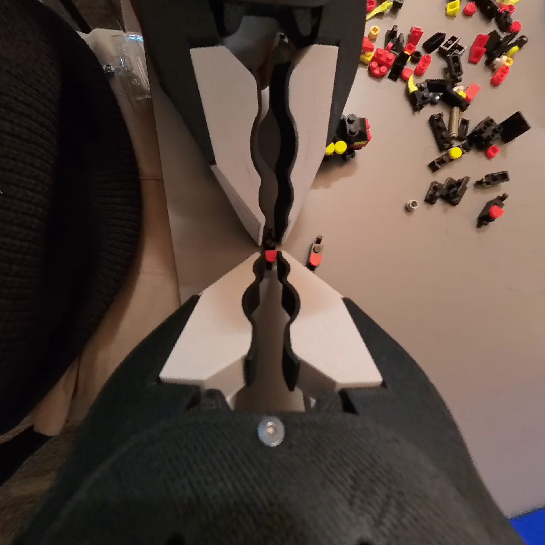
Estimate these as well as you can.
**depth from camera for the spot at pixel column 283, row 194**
Approximately 13.9 centimeters

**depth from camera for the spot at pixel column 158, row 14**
Approximately 7.5 centimeters

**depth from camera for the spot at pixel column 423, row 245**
Approximately 17.1 centimeters

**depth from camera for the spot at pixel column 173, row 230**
Approximately 16.3 centimeters

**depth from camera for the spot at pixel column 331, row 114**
Approximately 11.6 centimeters

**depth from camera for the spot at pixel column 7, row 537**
Approximately 77.9 centimeters

